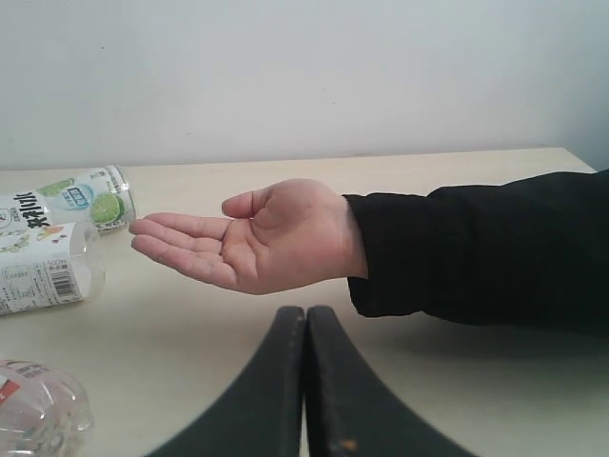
Would taping a card over the left half of the image leave the bottle near (x=48, y=421) mostly uncovered? Format: JSON Answer: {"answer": "no"}
Does the left half of the photo contain less or more of the bottle near (x=48, y=421) than the right half? Format: JSON Answer: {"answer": "more"}
